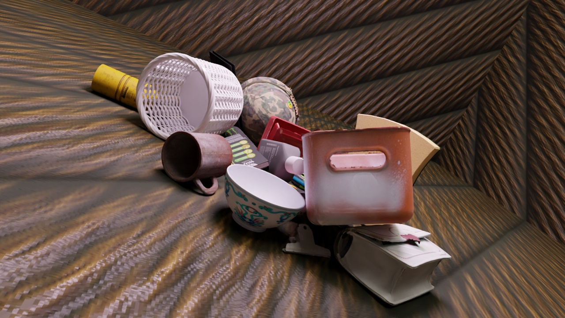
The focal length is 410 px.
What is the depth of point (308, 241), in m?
0.68
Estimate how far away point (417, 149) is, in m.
0.94
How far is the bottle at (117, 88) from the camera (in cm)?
100.5
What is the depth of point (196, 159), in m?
0.70
